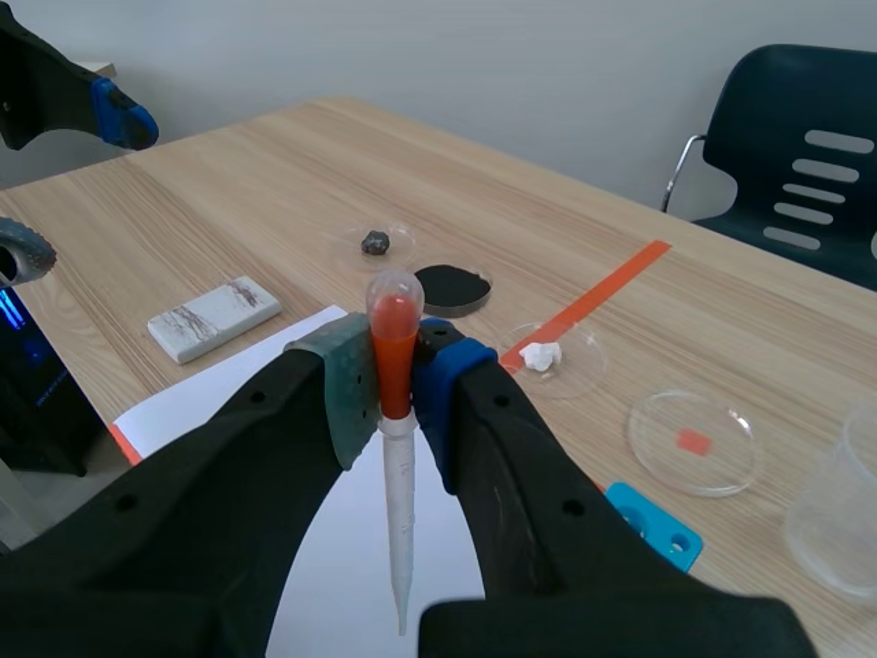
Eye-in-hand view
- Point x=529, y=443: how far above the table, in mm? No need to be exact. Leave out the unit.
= 258
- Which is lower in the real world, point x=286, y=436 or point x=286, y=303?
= point x=286, y=303
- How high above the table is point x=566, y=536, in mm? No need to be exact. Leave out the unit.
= 263
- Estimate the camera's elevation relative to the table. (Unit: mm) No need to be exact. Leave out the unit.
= 322
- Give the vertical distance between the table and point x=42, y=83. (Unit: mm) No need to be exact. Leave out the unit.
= 243
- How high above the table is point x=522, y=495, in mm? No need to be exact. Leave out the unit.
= 261
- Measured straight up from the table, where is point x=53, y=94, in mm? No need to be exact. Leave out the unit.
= 239
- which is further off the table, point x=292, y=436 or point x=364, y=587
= point x=292, y=436
